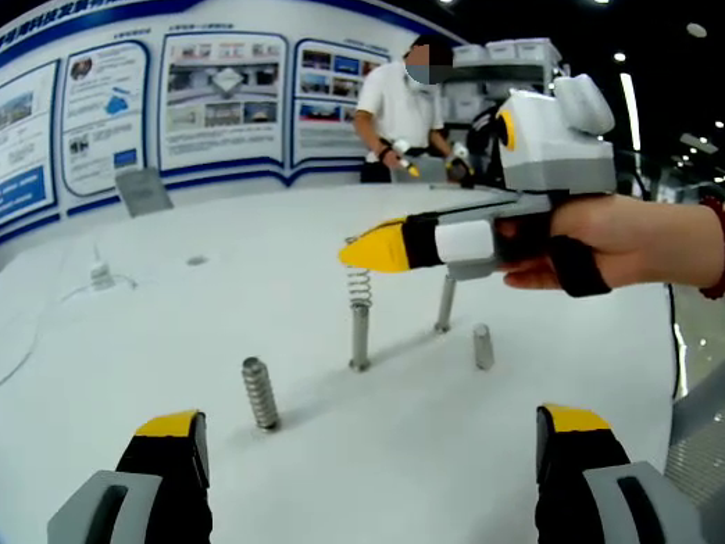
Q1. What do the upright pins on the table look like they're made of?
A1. Shiny, silvery metal

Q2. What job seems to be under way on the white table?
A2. Someone seems to be using a hand-held gripper to put a spring on or take it off an upright metal pin.

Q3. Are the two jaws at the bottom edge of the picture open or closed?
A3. They are open, with a wide gap between them.

Q4. From where this photo was taken, how far away is the person at (403,107) in m? Roughly is fine. Tell me briefly.
A4. Roughly 1.35 m.

